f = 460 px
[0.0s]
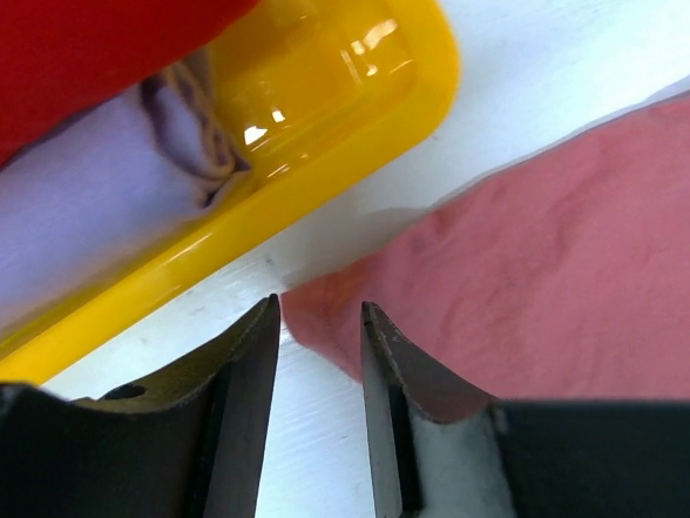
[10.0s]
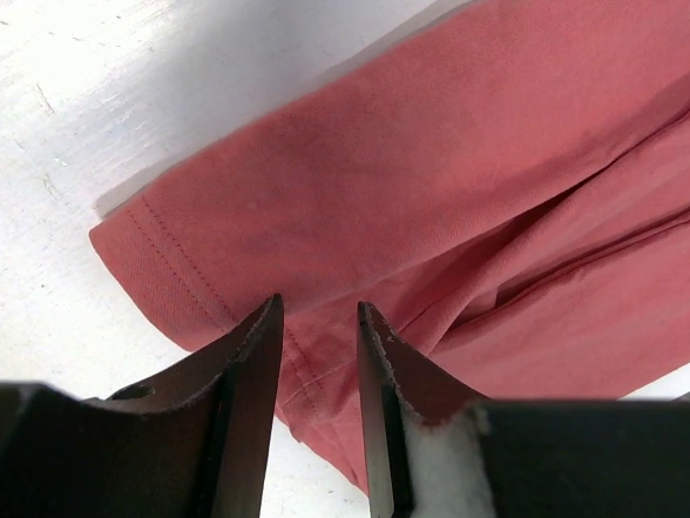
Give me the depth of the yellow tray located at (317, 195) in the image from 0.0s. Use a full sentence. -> Measured from the camera, the yellow tray located at (317, 195) in the image from 0.0s is 119 mm away.
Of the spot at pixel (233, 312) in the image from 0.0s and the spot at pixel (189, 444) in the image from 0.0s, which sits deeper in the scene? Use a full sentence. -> Out of the spot at pixel (233, 312) in the image from 0.0s and the spot at pixel (189, 444) in the image from 0.0s, the one further from the camera is the spot at pixel (233, 312) in the image from 0.0s.
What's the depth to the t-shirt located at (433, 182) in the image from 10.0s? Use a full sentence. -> By my estimate, the t-shirt located at (433, 182) in the image from 10.0s is 160 mm from the camera.
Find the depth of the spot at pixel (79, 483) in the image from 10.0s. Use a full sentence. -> Relative to the camera, the spot at pixel (79, 483) in the image from 10.0s sits at a depth of 39 mm.
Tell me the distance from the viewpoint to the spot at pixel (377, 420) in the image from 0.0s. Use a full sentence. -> The scene depth at the spot at pixel (377, 420) in the image from 0.0s is 92 mm.
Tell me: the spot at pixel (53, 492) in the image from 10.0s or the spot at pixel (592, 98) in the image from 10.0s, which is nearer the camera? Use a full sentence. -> Measured from the camera, the closer of the spot at pixel (53, 492) in the image from 10.0s and the spot at pixel (592, 98) in the image from 10.0s is the spot at pixel (53, 492) in the image from 10.0s.
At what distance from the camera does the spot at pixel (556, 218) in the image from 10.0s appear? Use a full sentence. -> The camera's distance to the spot at pixel (556, 218) in the image from 10.0s comes out to 174 mm.
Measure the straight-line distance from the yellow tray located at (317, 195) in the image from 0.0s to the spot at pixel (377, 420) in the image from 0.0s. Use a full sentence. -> The real-world distance between the yellow tray located at (317, 195) in the image from 0.0s and the spot at pixel (377, 420) in the image from 0.0s is approximately 57 mm.
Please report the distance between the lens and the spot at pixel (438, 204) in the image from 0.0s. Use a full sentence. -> The picture puts the spot at pixel (438, 204) in the image from 0.0s at a depth of 185 mm.
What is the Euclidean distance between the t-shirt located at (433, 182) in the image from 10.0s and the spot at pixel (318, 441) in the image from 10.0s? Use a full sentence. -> The distance separating the t-shirt located at (433, 182) in the image from 10.0s and the spot at pixel (318, 441) in the image from 10.0s is roughly 148 mm.
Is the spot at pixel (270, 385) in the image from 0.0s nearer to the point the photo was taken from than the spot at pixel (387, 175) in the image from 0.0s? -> yes
